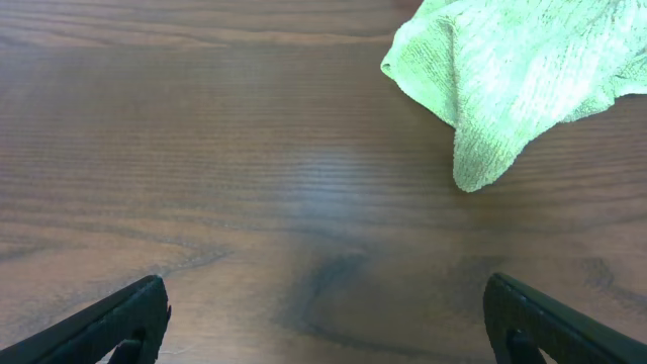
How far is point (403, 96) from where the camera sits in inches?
9.86

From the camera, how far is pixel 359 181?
0.707 feet

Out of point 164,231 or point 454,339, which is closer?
point 454,339

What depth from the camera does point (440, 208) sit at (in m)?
0.205

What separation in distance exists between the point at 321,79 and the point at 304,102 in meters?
0.027

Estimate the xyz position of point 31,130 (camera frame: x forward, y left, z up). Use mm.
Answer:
(238, 212, 36)

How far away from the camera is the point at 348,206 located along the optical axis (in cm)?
20.7

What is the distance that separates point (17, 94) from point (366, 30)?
0.945ft

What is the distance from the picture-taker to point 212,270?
0.188 m

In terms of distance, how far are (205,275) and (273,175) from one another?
74mm

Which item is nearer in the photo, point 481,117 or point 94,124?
point 481,117

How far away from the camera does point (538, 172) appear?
0.713 ft

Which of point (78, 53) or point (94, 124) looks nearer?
point (94, 124)

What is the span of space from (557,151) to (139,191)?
0.285 metres

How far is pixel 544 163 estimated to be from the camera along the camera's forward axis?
22.0cm

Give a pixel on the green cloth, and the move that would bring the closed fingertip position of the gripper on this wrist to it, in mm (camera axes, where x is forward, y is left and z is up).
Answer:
(483, 147), offset (91, -93, 54)

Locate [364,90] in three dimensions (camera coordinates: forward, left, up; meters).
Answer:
(0.254, -0.034, 0.070)

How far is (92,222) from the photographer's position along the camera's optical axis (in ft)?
0.665
